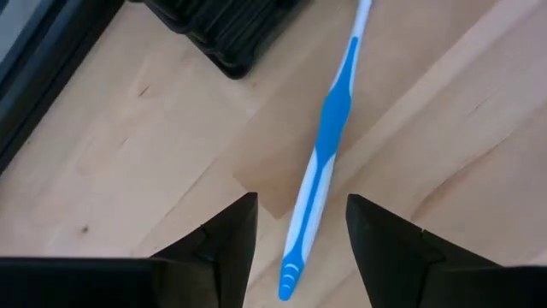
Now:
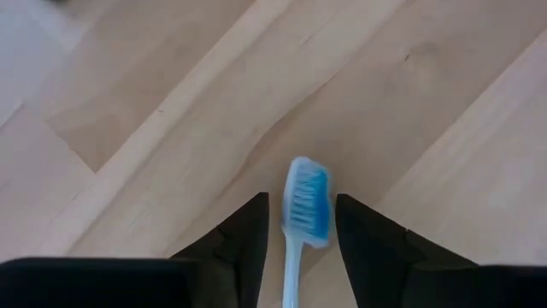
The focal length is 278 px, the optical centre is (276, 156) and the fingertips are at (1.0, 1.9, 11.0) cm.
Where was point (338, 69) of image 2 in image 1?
[507, 136]
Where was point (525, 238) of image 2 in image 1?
out of view
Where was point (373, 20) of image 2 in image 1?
out of view
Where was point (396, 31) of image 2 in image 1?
out of view
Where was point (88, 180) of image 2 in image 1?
[271, 225]
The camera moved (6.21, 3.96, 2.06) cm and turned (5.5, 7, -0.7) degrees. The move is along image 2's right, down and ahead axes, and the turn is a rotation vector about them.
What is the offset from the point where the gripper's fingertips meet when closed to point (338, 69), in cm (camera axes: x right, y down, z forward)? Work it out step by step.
Match in image 1: (507, 136)
Lens distortion: small
With the camera's turn undone = (507, 136) rotated by (-5.5, -7, 0.7) degrees = (454, 166)
Shift in x = 454 - 338 = 116 px
Pixels from centre = 454 - 276 = 178 px
Depth = (focal length × move right - pixels from centre × move ahead) / shift = (278 × 6.21 - 178 × 2.06) / 116 = (1726.38 - 366.68) / 116 = 1359.7 / 116 = 11.7 cm
Right of the camera = (x - centre x) × depth / focal length = (338 - 276) × 11.7 / 278 = 2.6 cm
Down from the camera = (y - centre y) × depth / focal length = (69 - 156) × 11.7 / 278 = -3.7 cm
From the fingertips = (right, down, depth) - fingertips = (2.6, -3.7, 11.7) - (1.0, 1.9, 11.0) = (1.6, -5.6, 0.7) cm
Would closing now pinch that exact spot? no
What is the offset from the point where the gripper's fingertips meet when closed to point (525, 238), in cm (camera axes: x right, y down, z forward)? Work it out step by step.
Match in image 1: out of view, so can't triangulate
Depth ≈ 10.7 cm
Right of the camera = (x - centre x) × depth / focal length = (525 - 276) × 10.7 / 278 = 9.6 cm
Down from the camera = (y - centre y) × depth / focal length = (238 - 156) × 10.7 / 278 = 3.2 cm
From the fingertips = (right, down, depth) - fingertips = (9.6, 3.2, 10.7) - (1.0, 1.9, 11.0) = (8.6, 1.3, -0.3) cm
Would closing now pinch that exact spot? no
